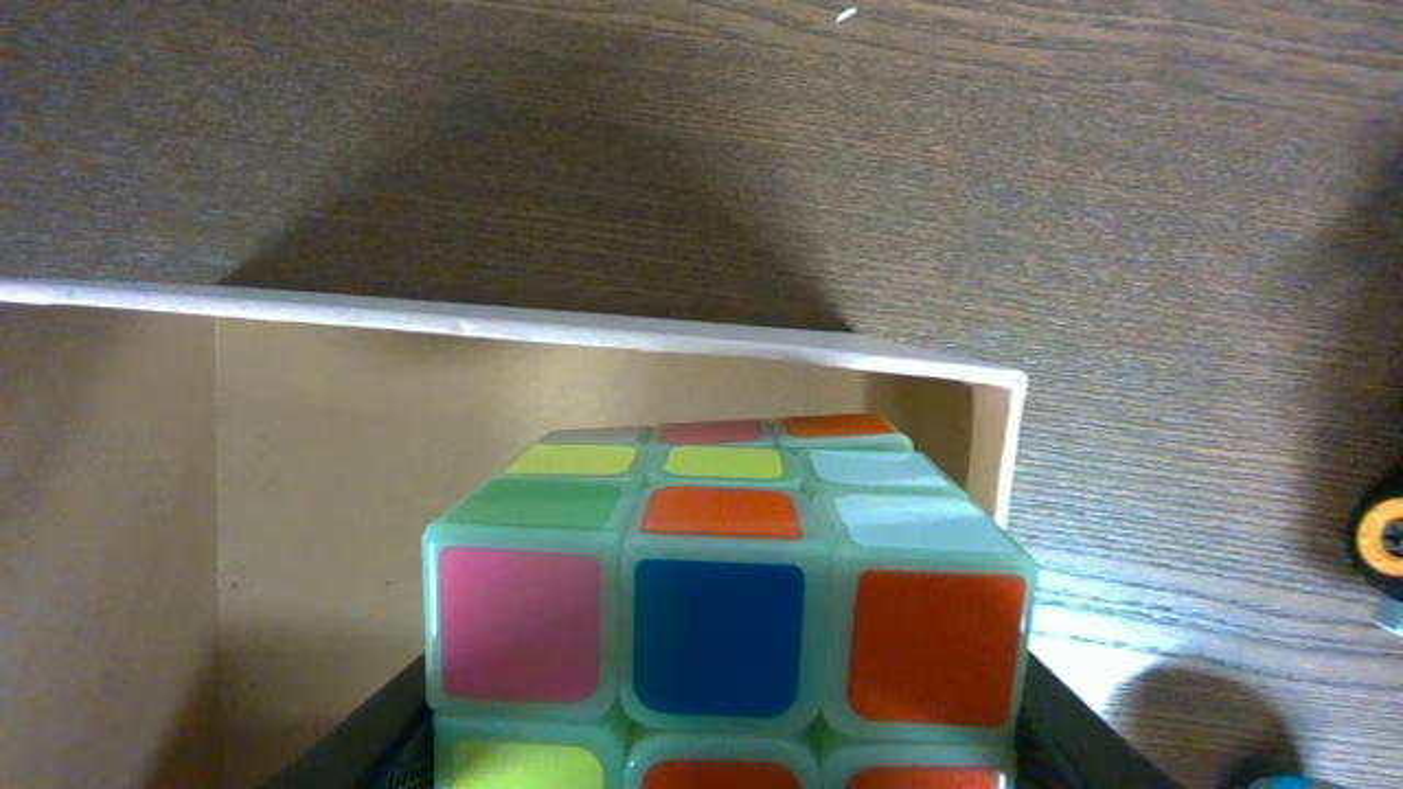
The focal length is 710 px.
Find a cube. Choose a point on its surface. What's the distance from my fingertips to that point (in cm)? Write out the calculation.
Where the fingertips would meet: pixel (693, 653), depth ≈ 9.5 cm
Cube: pixel (724, 544), depth ≈ 6.5 cm
Forward = object depth − fingertip depth = 6.5 − 9.5 = -3.0 cm
Right of the fingertips ≈ 0.3 cm
Down from the fingertips ≈ -2.1 cm
Distance = √(forward² + right² + down²) = √((-3.0)² + 0.3² + (-2.1)²) = 3.7 cm
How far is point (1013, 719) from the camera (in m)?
0.066
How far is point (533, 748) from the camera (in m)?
0.067
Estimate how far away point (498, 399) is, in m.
0.206
